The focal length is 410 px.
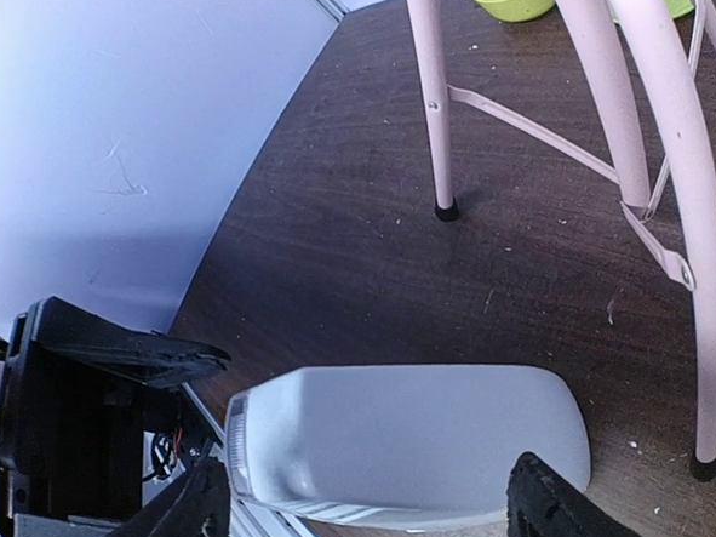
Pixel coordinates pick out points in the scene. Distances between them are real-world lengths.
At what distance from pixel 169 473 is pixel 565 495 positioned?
557mm

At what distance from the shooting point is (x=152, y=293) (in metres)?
0.653

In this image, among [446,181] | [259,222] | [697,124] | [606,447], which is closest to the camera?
[697,124]

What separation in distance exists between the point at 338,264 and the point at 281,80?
1.540ft

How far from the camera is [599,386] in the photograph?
22.3 cm

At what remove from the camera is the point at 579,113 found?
302 millimetres

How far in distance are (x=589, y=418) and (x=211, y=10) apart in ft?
2.523

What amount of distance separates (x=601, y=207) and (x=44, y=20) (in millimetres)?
748

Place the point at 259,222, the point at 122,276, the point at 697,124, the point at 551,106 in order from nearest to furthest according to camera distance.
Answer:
1. the point at 697,124
2. the point at 551,106
3. the point at 259,222
4. the point at 122,276

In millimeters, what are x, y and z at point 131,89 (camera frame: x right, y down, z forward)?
(-363, -285, 546)

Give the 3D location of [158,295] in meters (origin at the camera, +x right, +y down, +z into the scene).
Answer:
(-0.348, 0.048, 0.659)

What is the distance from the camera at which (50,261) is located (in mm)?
529

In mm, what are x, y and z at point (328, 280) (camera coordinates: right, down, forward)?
(-30, 12, 423)

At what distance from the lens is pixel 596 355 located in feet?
0.759

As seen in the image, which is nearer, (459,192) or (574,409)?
(574,409)

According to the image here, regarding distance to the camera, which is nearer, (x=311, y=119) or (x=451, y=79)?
(x=451, y=79)

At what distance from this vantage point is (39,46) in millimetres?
424

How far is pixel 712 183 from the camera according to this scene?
78 mm

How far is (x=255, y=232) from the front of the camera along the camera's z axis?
0.563 m

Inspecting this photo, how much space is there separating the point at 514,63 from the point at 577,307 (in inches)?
10.64

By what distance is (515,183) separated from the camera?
0.322 meters

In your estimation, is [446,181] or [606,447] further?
[446,181]

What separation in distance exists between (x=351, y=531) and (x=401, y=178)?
33.4 cm
